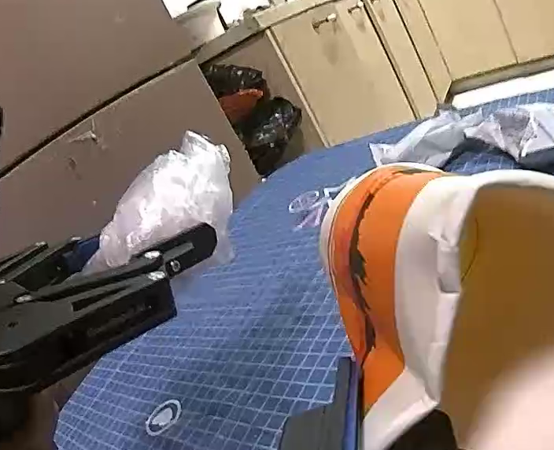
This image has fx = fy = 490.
From the look of it, pixel (x=422, y=69) is 2.16 meters from the camera.
The scene depth at pixel (x=250, y=51) is 1.29 meters.
Comparing pixel (x=244, y=45) and pixel (x=123, y=284), the smaller distance from the camera belongs to pixel (x=123, y=284).
From the lens, pixel (x=476, y=91) is about 2.37 meters away.
Pixel (x=123, y=284) and pixel (x=476, y=91) sit about 2.57 meters from each other.
The segment joining pixel (x=244, y=45) and pixel (x=504, y=80) has a length of 1.71 meters.
Measured from the camera, pixel (x=504, y=80) is 2.33 meters away.
